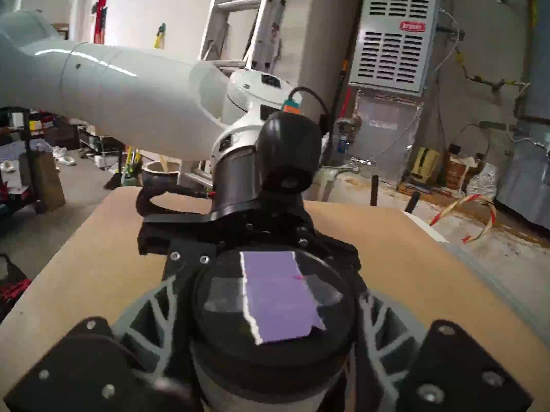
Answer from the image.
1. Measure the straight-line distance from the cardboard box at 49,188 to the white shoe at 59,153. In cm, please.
158.9
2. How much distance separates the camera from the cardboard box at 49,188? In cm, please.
165.0
